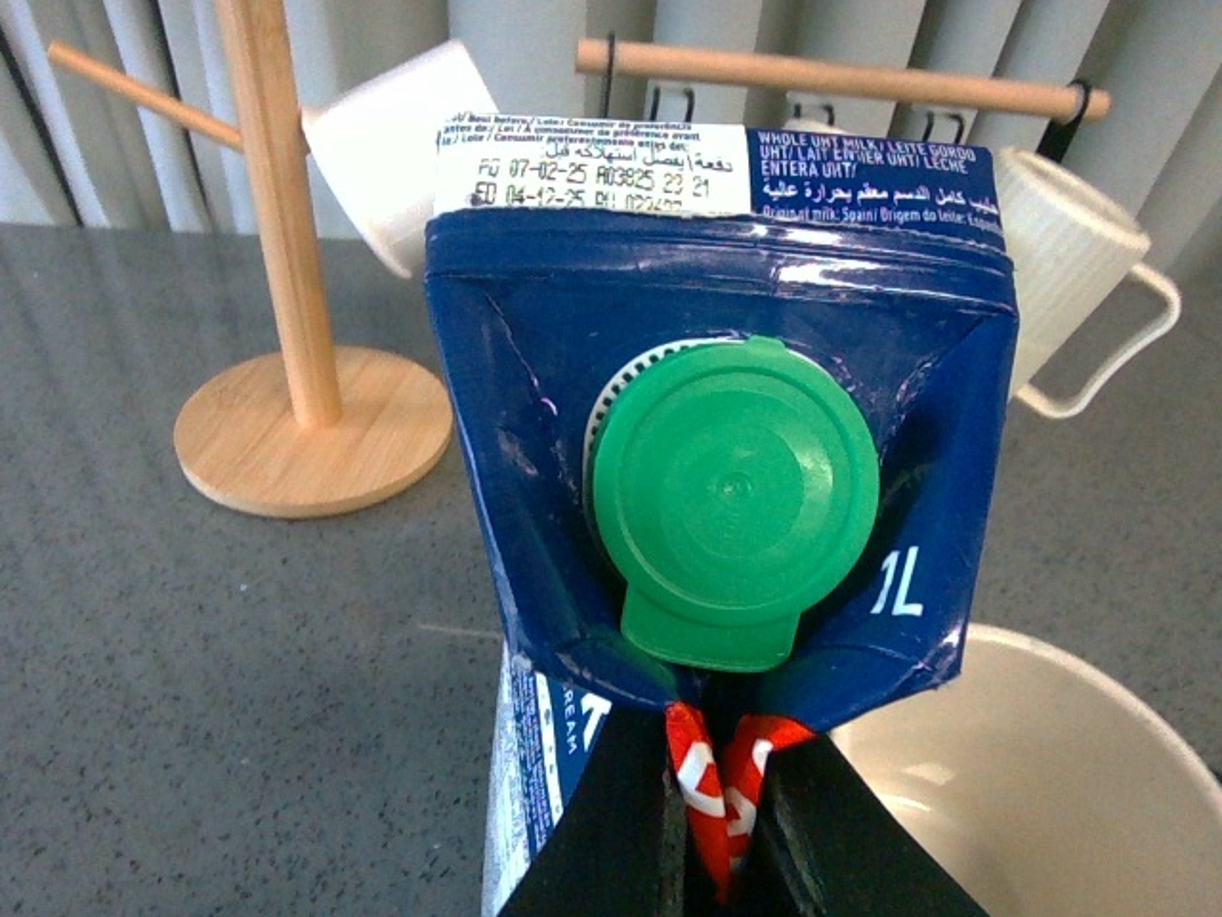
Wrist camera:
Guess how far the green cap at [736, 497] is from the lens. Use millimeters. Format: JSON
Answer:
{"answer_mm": 76}
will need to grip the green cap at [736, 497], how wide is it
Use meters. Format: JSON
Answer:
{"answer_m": 0.029}
